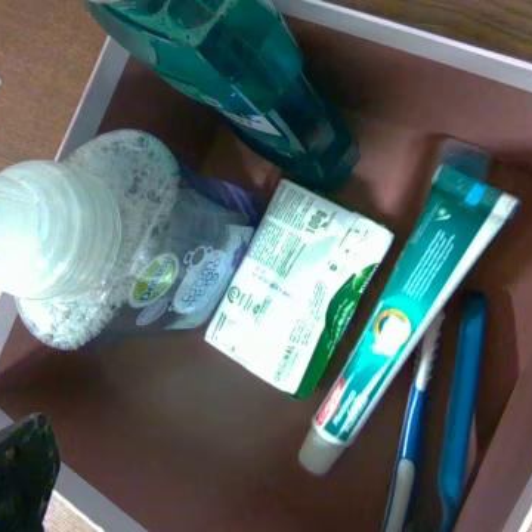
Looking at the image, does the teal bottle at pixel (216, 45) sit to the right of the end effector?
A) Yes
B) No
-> B)
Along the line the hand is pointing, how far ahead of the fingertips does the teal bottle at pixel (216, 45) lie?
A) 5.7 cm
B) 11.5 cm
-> A)
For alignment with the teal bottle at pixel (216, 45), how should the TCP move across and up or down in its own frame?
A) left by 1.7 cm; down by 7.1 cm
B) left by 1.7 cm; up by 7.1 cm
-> B)
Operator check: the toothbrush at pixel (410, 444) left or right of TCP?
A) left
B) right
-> B)
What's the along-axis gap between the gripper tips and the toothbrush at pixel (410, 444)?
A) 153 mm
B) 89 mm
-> B)
